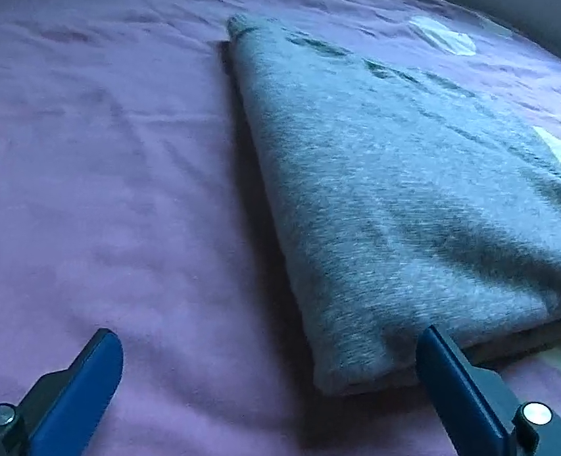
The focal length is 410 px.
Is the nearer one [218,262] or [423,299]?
[423,299]

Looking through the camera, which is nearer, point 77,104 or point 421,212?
point 421,212

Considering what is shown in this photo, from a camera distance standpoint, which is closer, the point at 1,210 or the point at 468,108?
the point at 1,210

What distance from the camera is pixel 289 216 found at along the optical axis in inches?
5.83

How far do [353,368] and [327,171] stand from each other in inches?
2.99

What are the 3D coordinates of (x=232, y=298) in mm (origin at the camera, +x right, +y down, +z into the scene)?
(-18, 27, 152)

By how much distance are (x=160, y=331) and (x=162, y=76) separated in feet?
0.612

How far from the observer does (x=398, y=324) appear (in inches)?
4.54

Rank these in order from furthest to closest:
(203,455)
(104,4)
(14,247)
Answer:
(104,4) → (14,247) → (203,455)

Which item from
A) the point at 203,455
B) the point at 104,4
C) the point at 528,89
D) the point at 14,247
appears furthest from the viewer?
the point at 528,89

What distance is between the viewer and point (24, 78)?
0.732 ft

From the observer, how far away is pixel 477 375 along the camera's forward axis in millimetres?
85

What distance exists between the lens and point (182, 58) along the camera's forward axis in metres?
0.274

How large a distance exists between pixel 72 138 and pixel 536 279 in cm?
23.9

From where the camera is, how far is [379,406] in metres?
0.133

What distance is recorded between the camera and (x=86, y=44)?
26.8 centimetres

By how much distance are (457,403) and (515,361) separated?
0.330 feet

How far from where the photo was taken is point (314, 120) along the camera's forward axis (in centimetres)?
18.0

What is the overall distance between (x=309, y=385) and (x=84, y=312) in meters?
0.085

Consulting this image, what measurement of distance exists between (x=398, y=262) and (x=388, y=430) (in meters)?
0.060

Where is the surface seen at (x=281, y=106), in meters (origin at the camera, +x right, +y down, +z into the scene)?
(0.001, -0.059, 0.190)

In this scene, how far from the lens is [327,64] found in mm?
263

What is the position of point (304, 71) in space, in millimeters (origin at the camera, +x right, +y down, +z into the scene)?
(15, -94, 232)
